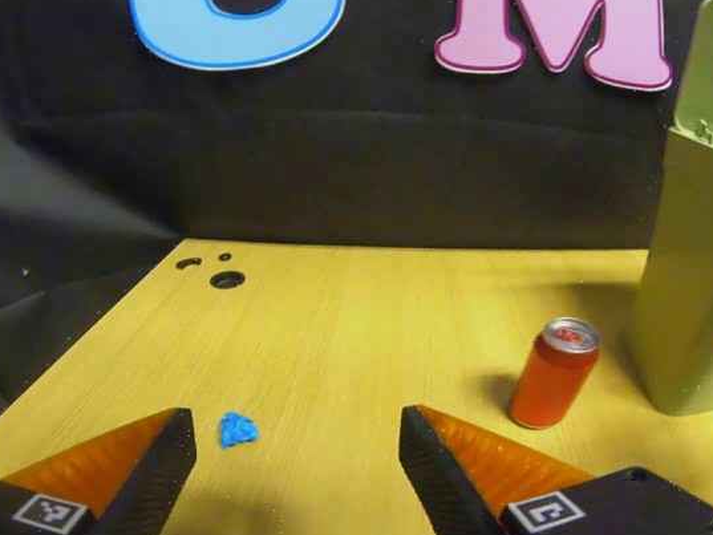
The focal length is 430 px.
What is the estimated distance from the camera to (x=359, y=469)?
32.5 centimetres

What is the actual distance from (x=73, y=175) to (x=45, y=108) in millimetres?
144

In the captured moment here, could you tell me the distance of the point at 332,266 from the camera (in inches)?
25.84

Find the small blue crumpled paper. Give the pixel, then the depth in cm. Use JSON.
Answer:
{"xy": [238, 429], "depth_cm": 35.2}

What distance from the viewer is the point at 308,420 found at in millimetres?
377

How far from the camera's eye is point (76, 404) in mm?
352

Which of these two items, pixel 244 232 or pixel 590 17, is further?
pixel 244 232

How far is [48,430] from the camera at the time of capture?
1.019ft

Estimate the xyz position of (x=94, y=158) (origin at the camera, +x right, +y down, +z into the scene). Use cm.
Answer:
(-41.9, -19.6, 57.0)

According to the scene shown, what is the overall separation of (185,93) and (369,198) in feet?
1.044

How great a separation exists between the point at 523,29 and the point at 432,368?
469mm

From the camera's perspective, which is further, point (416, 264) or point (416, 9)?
point (416, 264)

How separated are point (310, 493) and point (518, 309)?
1.222 ft

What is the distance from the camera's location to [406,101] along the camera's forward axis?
0.507 m

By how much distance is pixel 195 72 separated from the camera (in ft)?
1.580

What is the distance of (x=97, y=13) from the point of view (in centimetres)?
41.1

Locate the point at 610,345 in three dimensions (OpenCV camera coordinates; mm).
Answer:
(320, 116, 457)

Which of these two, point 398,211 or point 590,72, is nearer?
point 590,72
